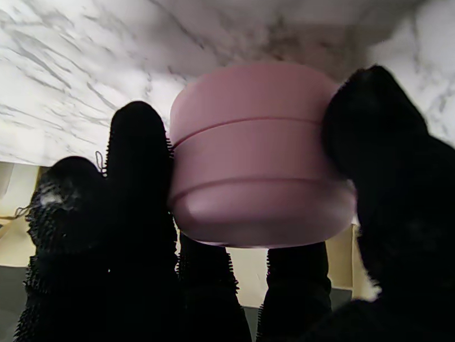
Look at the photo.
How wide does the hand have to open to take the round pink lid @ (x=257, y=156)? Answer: 4.5 centimetres
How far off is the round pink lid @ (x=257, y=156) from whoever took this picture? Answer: 8.3 centimetres
